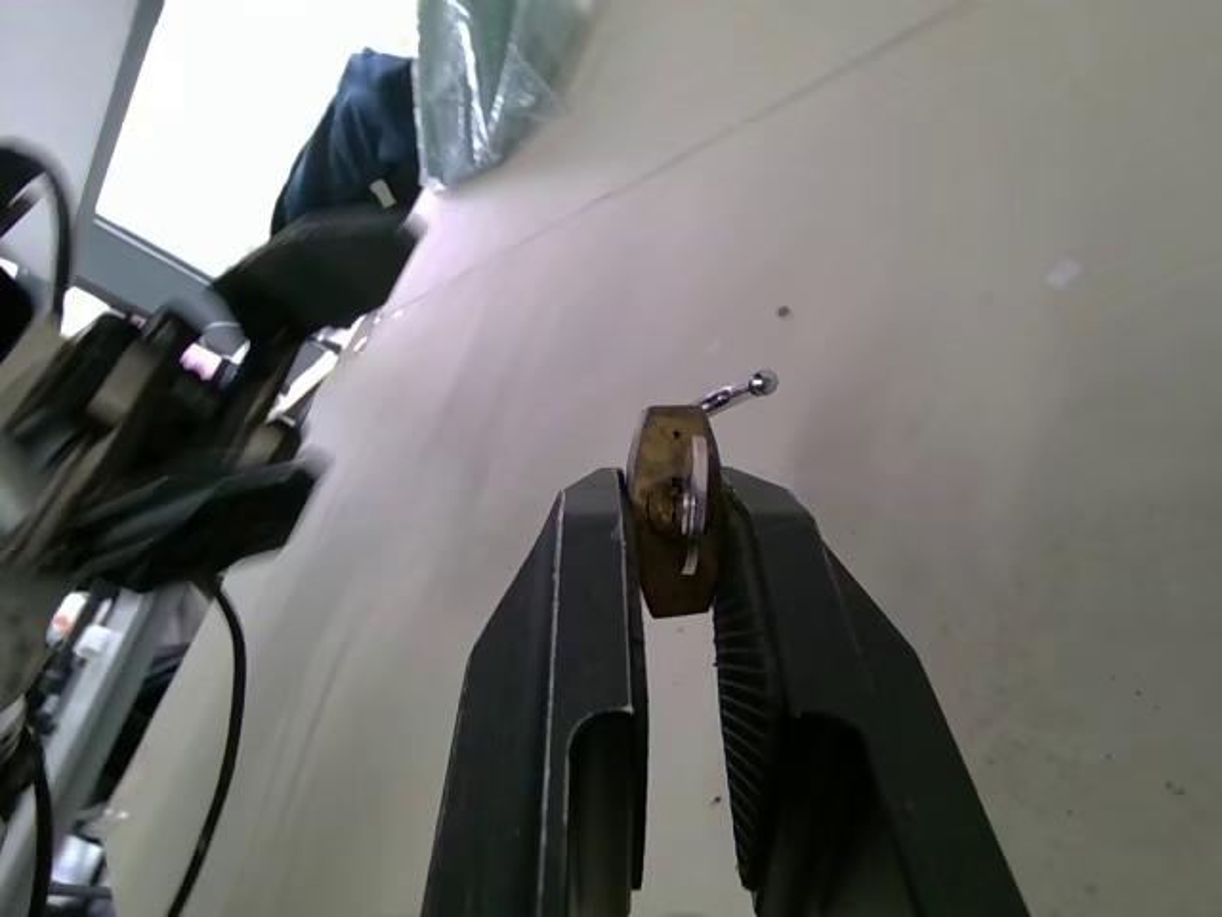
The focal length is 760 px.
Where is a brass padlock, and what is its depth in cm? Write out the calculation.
Location: (671, 478)
Endpoints: (674, 405), (674, 616)
Span in the image = 616 − 405 = 211 px
True span ≈ 2.7 cm
Depth = focal length × true span ÷ span in the image = 760 × 2.7 ÷ 211 = 9.7 cm
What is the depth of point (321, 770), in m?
0.294
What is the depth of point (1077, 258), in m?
0.135
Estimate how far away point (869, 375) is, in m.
0.161
